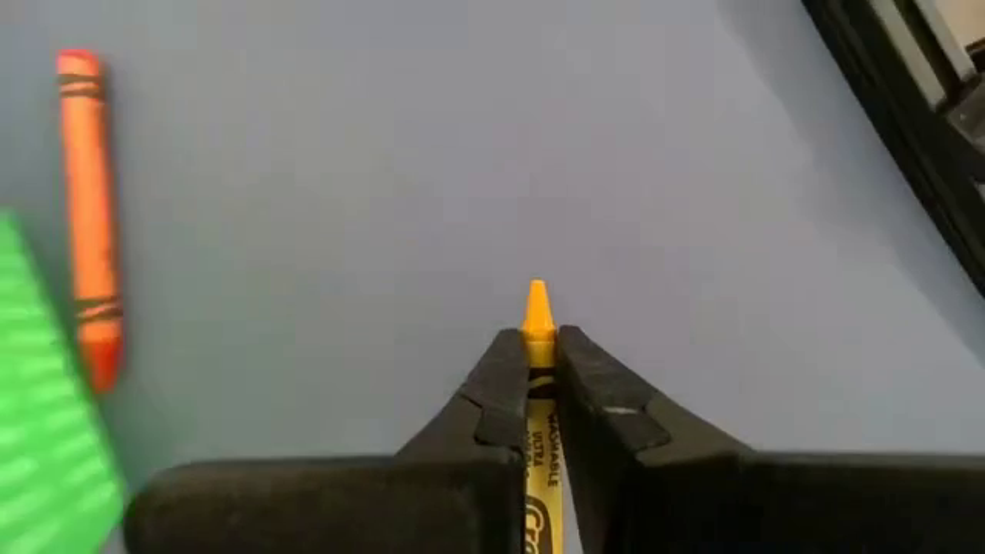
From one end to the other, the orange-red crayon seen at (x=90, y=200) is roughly 3.7 inches.
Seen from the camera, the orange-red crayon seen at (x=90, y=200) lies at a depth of 5.4 inches.
